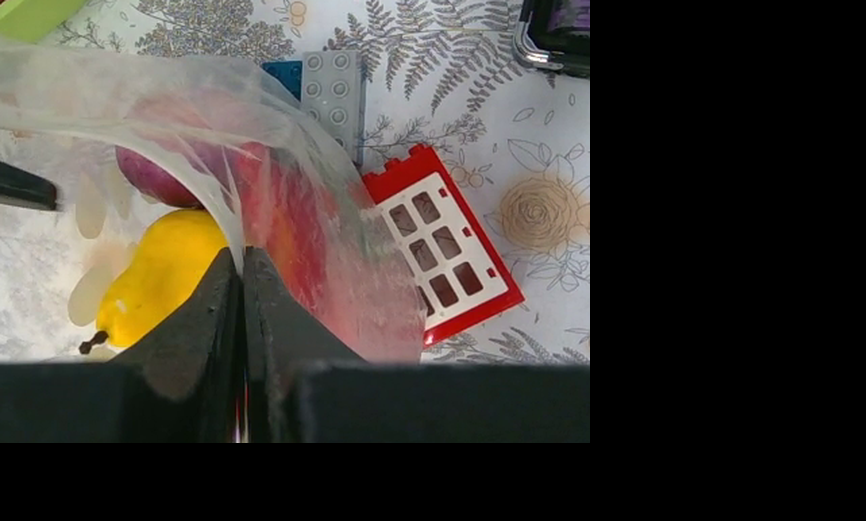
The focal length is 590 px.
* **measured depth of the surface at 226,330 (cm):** 9.2
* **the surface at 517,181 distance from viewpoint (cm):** 34.7
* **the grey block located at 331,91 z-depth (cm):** 35.6
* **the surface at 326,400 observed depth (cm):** 3.3
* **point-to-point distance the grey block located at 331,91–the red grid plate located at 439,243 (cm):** 11.1
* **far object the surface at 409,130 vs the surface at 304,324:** surface at 409,130
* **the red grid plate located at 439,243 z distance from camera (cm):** 32.7
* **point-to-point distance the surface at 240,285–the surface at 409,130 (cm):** 26.5
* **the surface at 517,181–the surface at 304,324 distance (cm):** 28.5
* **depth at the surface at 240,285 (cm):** 12.0
